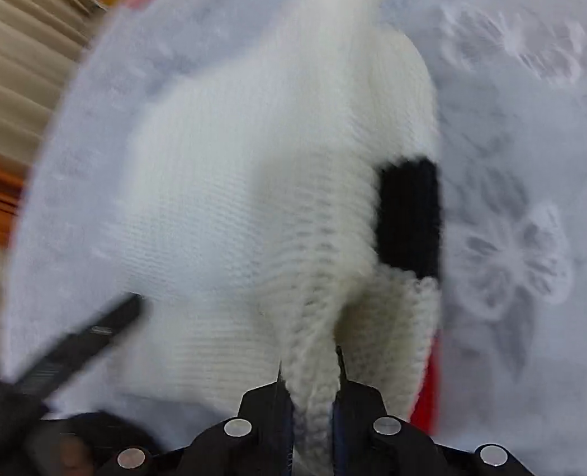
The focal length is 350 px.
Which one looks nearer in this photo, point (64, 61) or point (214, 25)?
point (214, 25)

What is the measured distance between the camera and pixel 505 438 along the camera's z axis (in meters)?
0.120

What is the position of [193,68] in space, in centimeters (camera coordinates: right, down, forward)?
(-12.8, -21.9, 39.6)

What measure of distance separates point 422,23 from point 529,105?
12.0 centimetres

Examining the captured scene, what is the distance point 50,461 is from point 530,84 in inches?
15.23

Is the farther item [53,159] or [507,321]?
[53,159]

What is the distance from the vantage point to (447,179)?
184 millimetres

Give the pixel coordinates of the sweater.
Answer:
[252, 191]

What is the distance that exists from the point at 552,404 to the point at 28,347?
2.269ft

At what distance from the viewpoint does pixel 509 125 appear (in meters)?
0.174

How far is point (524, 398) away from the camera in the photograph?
0.123m

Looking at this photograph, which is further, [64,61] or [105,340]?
[64,61]

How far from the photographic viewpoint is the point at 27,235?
1.979ft

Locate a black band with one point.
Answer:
[410,212]

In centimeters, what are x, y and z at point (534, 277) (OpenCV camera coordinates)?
(11.9, 1.6, 14.2)

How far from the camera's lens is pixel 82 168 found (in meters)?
0.496

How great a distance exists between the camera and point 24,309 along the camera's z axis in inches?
19.75

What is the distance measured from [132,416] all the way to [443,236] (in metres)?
0.281

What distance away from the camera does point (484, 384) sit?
13.6cm
